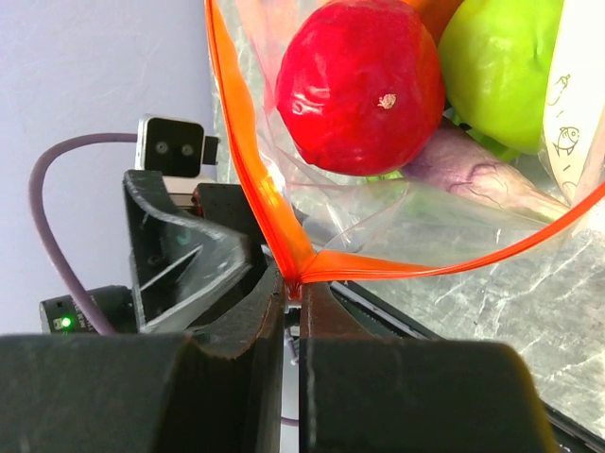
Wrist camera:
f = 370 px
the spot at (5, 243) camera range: 53.4 cm
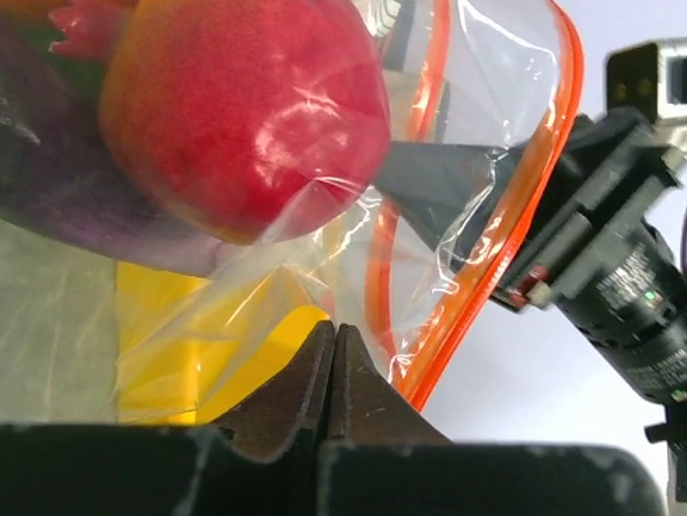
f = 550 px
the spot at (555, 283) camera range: 22.8 cm
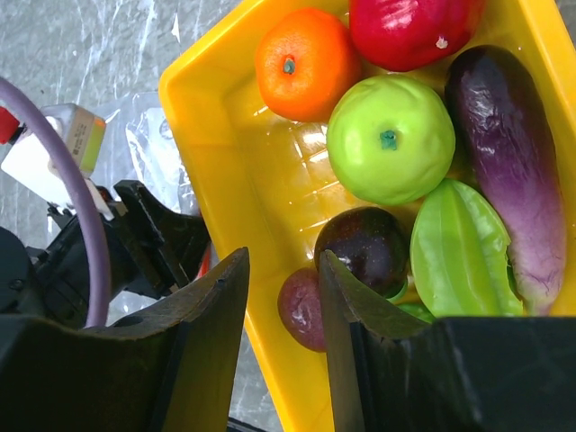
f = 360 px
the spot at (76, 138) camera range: 21.5 cm
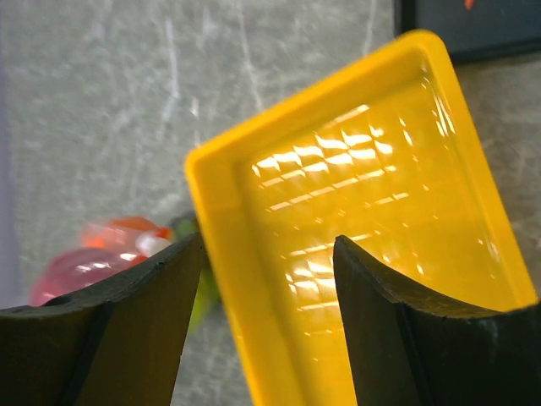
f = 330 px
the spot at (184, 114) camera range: 41.4 cm
